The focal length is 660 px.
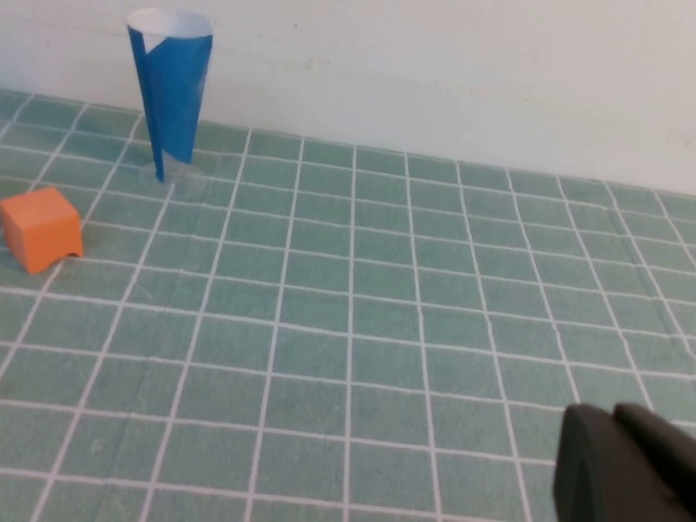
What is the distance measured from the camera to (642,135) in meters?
0.63

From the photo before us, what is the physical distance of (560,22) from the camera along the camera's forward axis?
21.72 inches

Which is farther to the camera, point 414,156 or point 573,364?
point 414,156

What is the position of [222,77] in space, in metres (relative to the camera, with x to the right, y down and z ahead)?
(-0.104, -0.171, 0.581)

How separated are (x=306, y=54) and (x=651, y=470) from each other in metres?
0.53

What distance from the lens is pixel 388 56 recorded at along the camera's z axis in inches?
22.45

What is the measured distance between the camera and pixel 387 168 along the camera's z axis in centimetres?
61.5

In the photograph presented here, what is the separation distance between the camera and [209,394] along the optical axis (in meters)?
0.40

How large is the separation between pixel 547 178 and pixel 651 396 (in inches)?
10.26

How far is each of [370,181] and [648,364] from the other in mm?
272

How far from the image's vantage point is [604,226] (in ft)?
1.99

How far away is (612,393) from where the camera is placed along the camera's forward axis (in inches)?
18.01

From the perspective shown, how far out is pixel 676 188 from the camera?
67.3 cm

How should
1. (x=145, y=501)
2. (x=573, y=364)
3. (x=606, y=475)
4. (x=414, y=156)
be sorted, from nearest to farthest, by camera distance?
(x=606, y=475) < (x=145, y=501) < (x=573, y=364) < (x=414, y=156)

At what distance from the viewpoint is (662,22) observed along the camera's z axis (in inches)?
21.79

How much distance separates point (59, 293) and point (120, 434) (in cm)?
11.8

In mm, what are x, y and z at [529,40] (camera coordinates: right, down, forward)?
(161, -197, 564)

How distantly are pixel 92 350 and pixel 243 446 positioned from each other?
0.369 feet

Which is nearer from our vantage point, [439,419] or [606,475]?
[606,475]

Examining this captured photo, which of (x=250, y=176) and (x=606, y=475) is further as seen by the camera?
(x=250, y=176)

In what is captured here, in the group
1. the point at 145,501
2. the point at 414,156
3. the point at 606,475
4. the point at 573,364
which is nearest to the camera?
the point at 606,475

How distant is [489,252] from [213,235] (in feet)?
0.74

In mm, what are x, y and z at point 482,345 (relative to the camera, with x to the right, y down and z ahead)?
(101, 53, 468)
